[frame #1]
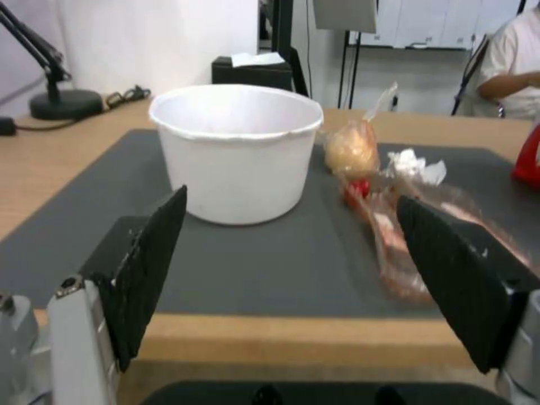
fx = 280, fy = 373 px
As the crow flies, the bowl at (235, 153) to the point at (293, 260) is 4.1 in.
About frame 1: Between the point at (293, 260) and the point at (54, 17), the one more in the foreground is the point at (293, 260).
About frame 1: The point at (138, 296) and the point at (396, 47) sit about 123.5 in from each other.
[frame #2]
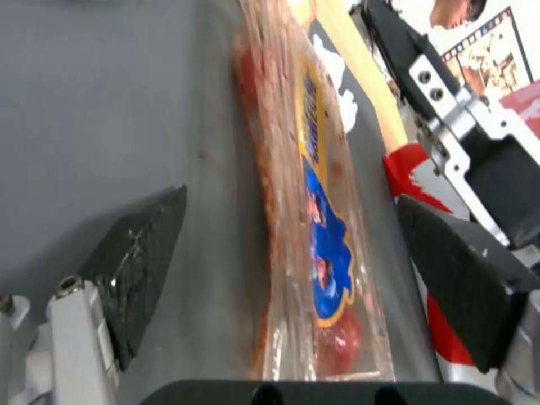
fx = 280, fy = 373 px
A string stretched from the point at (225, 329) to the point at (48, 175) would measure 3.0 in.
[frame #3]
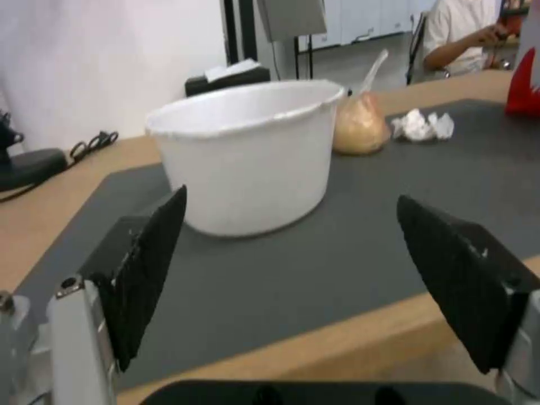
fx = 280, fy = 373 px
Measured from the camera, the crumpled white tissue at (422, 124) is 16.7 in away.
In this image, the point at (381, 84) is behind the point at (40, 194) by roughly 108.1 in.
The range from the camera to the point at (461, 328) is 3.3 in.
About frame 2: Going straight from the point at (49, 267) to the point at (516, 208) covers 7.5 in.
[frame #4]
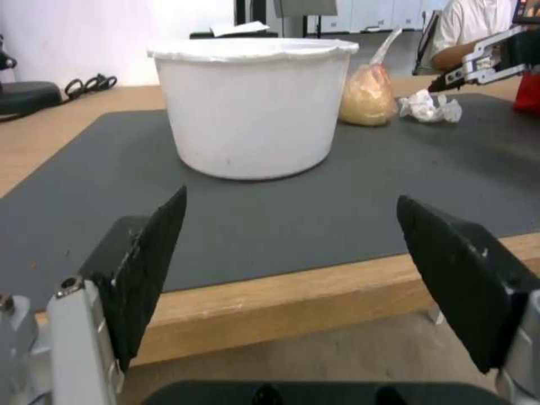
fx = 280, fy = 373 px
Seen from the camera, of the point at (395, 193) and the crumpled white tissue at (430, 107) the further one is the crumpled white tissue at (430, 107).
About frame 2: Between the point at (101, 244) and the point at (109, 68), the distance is 2.3 in.
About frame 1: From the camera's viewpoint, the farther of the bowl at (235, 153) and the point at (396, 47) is the point at (396, 47).
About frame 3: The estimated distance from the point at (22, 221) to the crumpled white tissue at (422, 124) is 23.8 in.
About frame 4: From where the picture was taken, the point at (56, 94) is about 21.0 in away.
